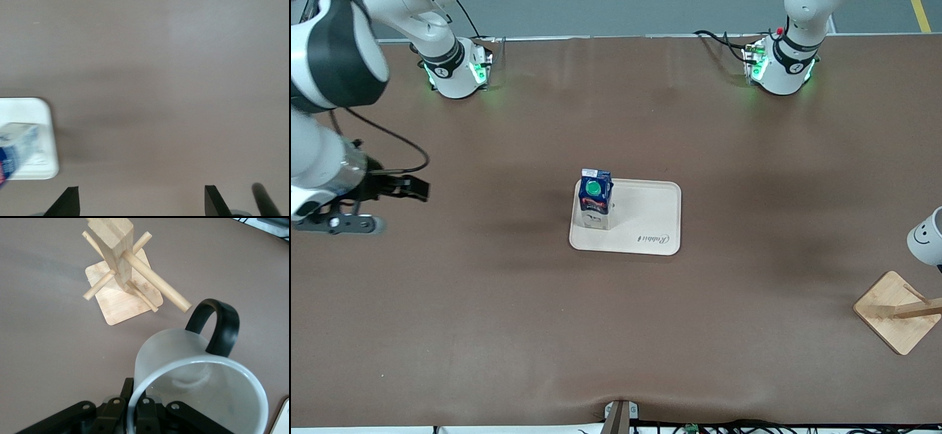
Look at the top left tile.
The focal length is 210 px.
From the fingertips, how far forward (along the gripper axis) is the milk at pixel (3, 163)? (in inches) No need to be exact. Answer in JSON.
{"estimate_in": 9}
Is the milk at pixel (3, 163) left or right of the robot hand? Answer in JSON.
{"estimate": "left"}
